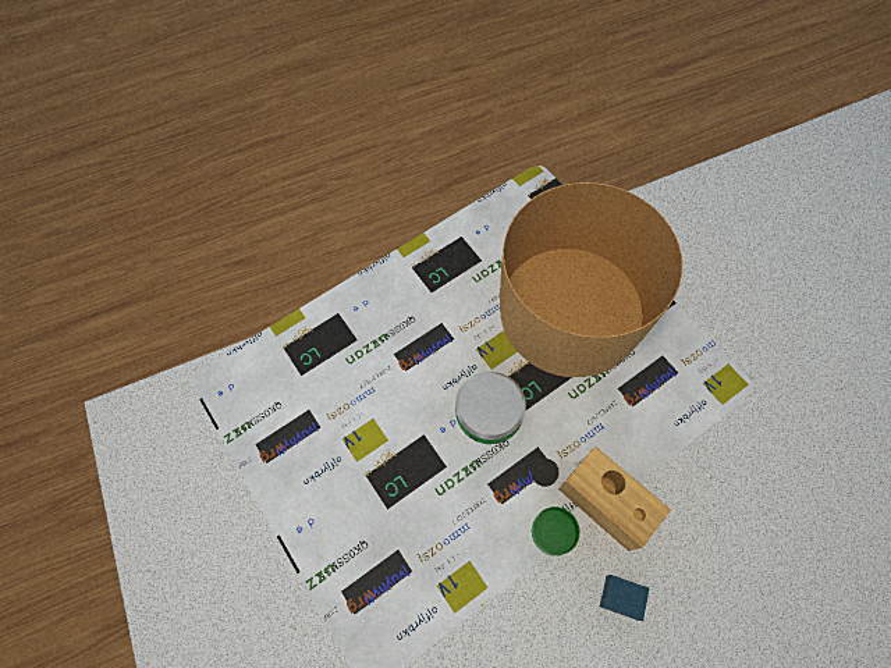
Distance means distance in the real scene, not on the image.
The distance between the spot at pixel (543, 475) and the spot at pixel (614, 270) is 30.2 cm.
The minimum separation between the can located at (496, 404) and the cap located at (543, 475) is 4.2 cm.
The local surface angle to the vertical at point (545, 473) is 89 deg.
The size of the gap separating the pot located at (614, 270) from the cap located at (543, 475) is 11.0 cm.
